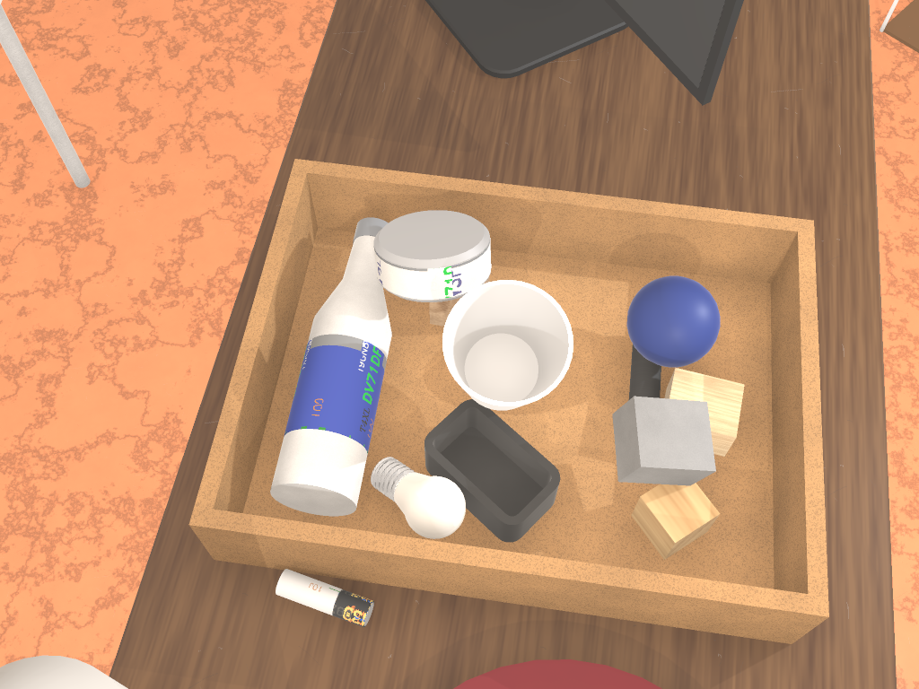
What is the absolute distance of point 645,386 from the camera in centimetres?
72.8

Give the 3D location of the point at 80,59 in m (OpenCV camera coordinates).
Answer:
(-0.789, -0.593, 2.047)

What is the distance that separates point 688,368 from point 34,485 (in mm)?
1216

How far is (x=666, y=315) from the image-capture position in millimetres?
687

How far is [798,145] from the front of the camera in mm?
874

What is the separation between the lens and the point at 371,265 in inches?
29.63

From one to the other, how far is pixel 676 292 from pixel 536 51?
33.4cm

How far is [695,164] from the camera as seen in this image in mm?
863

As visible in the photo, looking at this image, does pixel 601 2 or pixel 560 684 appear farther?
pixel 601 2

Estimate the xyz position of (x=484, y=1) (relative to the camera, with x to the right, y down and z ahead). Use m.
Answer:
(0.024, -0.330, 0.946)

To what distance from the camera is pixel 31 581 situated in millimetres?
1514

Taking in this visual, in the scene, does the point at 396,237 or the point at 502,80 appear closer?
the point at 396,237

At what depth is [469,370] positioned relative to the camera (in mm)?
705

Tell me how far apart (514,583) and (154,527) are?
107.0 centimetres

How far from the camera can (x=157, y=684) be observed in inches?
25.49

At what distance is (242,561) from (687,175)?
0.492m

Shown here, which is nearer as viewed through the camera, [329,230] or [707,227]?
[707,227]
